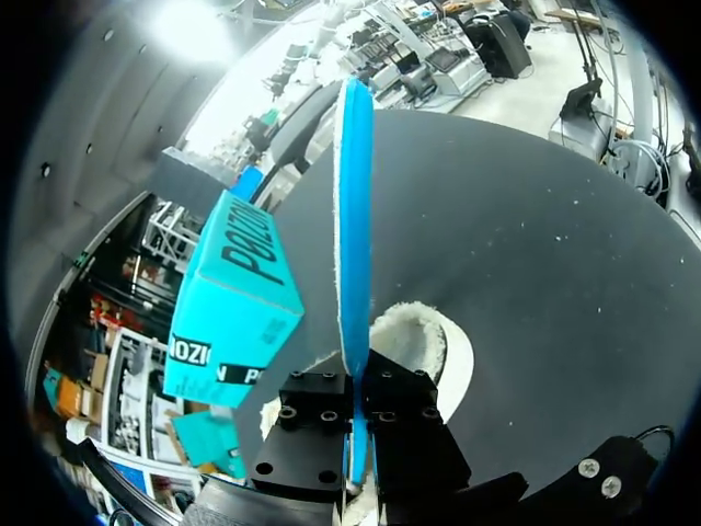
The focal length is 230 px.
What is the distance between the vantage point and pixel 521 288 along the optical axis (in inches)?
5.55

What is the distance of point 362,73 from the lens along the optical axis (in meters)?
0.899

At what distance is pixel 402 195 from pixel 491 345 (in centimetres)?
20.0

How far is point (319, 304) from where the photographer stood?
297 millimetres

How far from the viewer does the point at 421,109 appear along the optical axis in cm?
155.1

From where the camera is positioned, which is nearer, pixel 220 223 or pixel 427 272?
pixel 427 272

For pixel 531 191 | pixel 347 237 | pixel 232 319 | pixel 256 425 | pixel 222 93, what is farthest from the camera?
pixel 222 93

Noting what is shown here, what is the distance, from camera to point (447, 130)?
263mm

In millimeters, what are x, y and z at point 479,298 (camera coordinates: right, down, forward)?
(95, 22, 163)

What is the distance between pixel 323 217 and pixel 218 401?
1.292 feet

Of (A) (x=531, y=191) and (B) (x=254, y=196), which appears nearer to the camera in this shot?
(A) (x=531, y=191)

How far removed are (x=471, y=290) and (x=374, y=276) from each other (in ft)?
0.360

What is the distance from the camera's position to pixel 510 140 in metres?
0.187

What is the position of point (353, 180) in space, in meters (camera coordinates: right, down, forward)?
(-0.001, -0.028, 0.067)

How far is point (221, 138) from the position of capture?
12.970 feet

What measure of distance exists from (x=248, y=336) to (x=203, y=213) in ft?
5.410

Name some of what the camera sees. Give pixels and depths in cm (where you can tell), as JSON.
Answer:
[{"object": "shoe", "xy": [423, 341]}, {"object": "insole", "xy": [353, 218], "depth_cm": 7.1}, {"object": "bench", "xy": [548, 252], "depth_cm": 13.3}]

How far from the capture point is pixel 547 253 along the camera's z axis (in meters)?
0.134
